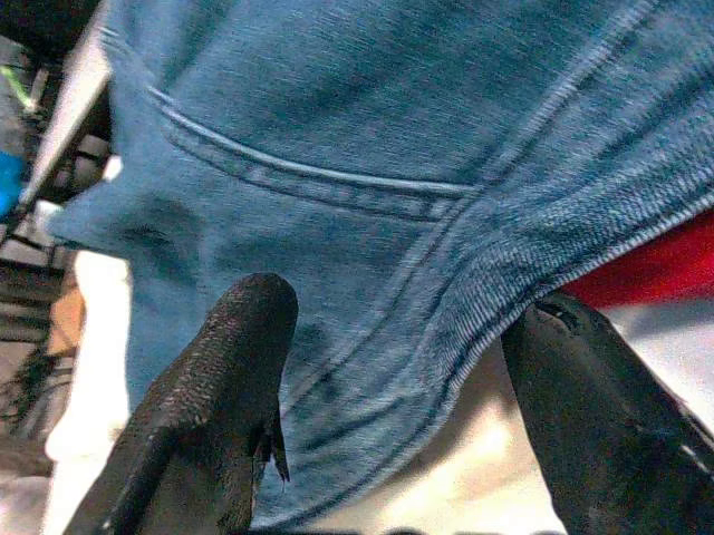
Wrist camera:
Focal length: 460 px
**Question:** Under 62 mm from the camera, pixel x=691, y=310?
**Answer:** nope

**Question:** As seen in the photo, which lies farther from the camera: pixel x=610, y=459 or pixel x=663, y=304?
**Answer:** pixel x=663, y=304

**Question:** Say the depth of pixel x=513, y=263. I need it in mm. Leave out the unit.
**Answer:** 89

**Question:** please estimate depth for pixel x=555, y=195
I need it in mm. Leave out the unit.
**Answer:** 87

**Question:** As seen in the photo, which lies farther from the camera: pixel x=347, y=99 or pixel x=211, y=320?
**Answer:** pixel x=347, y=99

